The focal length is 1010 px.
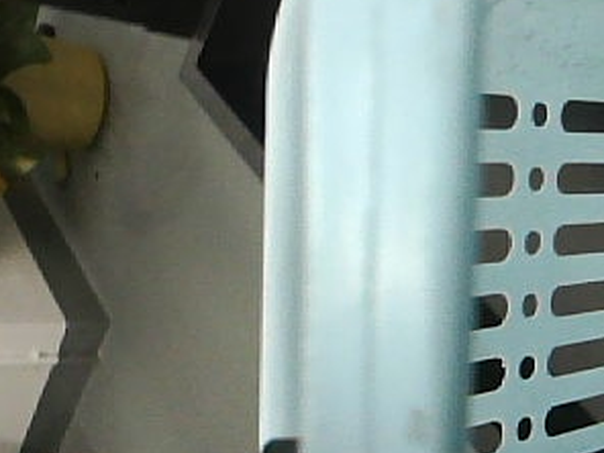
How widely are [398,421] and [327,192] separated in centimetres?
1.8

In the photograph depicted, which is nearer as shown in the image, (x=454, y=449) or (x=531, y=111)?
(x=454, y=449)

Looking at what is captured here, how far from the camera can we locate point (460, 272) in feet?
0.250

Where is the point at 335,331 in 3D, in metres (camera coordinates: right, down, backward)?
(0.003, 0.008, -0.077)

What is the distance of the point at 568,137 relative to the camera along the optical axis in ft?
0.892

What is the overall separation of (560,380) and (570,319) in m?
0.017

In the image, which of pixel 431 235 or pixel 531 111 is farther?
pixel 531 111

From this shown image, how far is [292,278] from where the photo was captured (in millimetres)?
218

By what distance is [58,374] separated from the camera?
2.336 meters

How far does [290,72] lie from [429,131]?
0.131 m

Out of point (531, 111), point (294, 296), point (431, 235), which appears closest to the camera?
point (431, 235)

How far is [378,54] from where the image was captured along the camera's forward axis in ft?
0.252

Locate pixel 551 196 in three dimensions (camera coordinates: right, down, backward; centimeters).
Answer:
(6.6, -0.8, -26.8)

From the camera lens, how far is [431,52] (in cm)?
7.6

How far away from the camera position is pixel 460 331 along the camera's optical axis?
76mm

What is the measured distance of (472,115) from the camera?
0.250 ft

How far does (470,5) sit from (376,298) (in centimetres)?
2.3

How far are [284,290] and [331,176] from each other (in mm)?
143

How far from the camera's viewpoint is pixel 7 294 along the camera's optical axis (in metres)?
2.306

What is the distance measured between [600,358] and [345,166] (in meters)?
0.234

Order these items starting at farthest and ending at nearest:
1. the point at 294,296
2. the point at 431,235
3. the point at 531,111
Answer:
the point at 531,111 > the point at 294,296 > the point at 431,235

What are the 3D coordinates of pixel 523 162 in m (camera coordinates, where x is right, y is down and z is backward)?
(0.057, -0.016, -0.262)
